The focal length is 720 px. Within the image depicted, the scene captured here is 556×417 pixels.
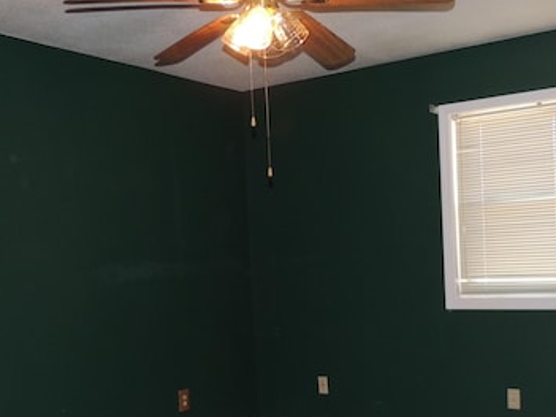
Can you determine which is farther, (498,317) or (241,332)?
(241,332)

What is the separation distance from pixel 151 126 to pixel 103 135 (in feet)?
1.16

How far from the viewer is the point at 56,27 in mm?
3473

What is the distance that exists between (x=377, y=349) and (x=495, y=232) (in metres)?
1.02

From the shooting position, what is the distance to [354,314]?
4.45 m

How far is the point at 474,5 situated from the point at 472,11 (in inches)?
3.9

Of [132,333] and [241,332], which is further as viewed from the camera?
[241,332]

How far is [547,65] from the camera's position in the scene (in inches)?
150

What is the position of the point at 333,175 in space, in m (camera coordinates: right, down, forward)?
(0.35, -0.20, 4.56)

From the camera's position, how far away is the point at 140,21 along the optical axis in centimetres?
339

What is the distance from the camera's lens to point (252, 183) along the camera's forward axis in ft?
16.2

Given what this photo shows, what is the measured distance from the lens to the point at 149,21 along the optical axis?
3.39 m

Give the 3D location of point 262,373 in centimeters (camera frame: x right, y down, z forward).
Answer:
(-11, 111, 483)

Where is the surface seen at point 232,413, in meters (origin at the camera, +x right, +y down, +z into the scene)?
(-0.30, 1.32, 4.61)

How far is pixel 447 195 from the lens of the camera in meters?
4.09

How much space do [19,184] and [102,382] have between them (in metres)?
1.11

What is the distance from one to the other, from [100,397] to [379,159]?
2096mm

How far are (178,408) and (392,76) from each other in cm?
233

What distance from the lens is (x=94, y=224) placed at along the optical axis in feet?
12.7

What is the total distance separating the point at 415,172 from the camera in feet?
13.9
